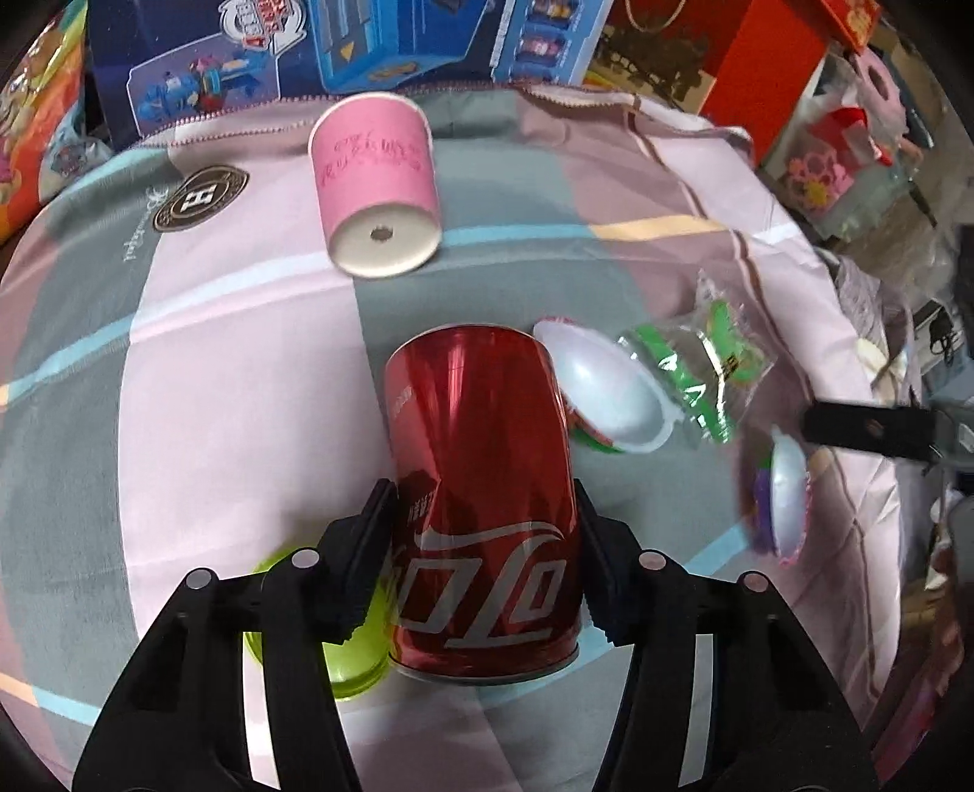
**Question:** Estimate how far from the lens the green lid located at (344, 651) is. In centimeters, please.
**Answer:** I'd say 10.0 centimeters.

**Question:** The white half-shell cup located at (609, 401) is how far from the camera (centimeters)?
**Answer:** Around 14.4 centimeters.

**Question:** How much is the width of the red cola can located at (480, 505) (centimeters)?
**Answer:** 4.4 centimeters or so.

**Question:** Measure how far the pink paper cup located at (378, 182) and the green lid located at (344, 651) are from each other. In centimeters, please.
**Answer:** I get 17.8 centimeters.

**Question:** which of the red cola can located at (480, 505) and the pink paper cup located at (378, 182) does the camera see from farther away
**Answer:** It would be the pink paper cup.

